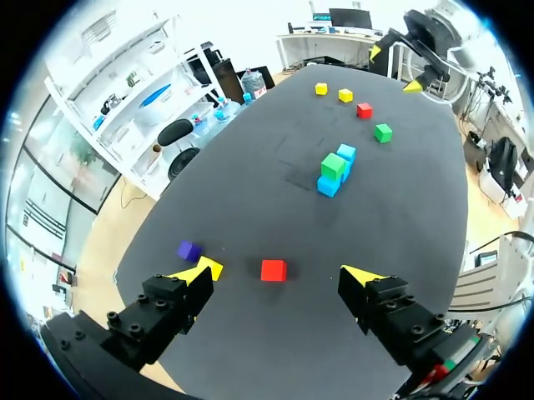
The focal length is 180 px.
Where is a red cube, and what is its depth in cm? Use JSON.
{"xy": [273, 268], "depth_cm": 23.2}
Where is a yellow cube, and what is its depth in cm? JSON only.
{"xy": [345, 95], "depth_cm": 40.6}
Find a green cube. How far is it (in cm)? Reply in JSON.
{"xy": [332, 166], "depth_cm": 25.6}
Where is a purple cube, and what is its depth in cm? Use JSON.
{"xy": [189, 252], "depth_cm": 27.6}
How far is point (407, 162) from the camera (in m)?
0.291
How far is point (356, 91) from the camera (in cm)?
45.3
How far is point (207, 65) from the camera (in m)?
1.101
